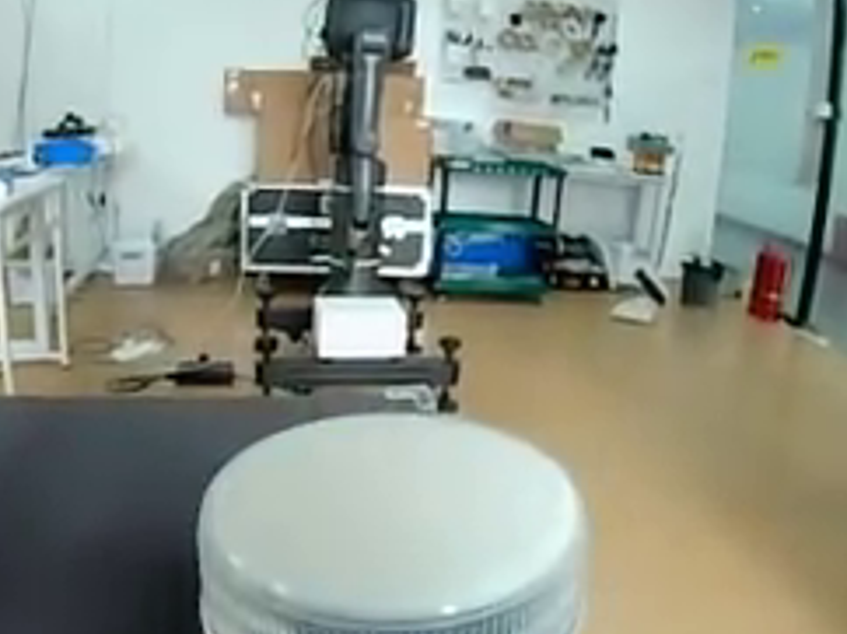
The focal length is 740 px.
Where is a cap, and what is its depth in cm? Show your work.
Location: (386, 555)
Endpoints: (204, 591), (582, 591)
Size in the image = 582 - 204 = 378 px
Physical size: about 4.2 cm
Depth = focal length * physical size / size in the image = 740 * 4.2 / 378 = 8.2 cm
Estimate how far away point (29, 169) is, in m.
2.354
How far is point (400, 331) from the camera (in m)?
2.477
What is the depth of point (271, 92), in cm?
370.0
